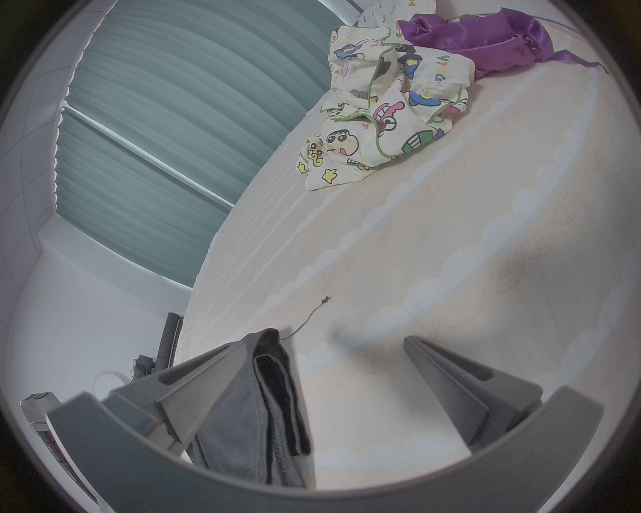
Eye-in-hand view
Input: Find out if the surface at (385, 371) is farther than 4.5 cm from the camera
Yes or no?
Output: yes
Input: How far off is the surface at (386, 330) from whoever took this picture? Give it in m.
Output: The camera is 0.097 m from the surface at (386, 330).
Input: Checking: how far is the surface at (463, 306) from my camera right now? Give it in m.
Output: Close to 0.071 m.
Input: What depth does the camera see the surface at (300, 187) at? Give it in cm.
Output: I'd estimate 30.2 cm.
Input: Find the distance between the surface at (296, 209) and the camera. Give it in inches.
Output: The depth is 10.5 in.
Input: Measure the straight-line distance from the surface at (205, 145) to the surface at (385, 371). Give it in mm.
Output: It comes to 1699 mm.
